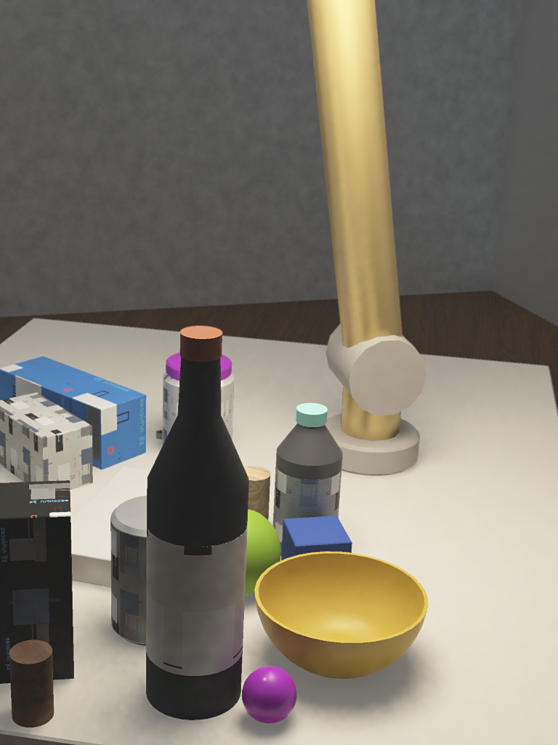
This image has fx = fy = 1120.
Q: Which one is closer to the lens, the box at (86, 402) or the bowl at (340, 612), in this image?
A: The bowl is nearer.
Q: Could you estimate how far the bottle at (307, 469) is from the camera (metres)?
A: Close to 1.07 m.
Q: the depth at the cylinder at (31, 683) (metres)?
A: The depth is 0.84 m.
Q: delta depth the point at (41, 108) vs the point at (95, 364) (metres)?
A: Estimated 2.65 m.
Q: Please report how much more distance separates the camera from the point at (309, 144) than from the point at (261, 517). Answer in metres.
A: Approximately 3.63 m.
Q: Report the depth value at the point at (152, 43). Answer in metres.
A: 4.32 m or so.
